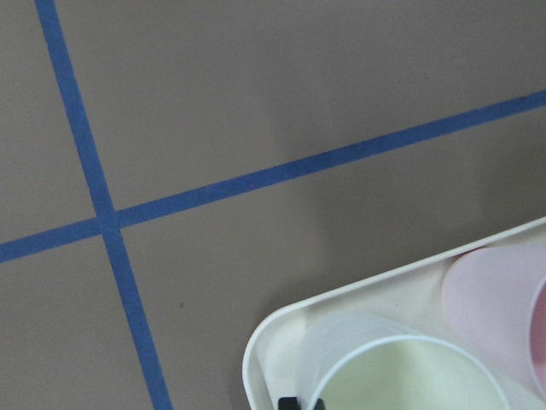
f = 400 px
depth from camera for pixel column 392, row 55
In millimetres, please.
That's 244 mm.
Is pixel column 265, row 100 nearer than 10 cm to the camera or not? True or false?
false
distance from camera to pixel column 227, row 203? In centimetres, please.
Maybe 22.9 cm.
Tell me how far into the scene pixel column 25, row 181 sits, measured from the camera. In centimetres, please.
It's about 21.6 cm away.
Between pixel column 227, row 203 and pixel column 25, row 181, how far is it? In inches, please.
Best guess: 4.3 in.
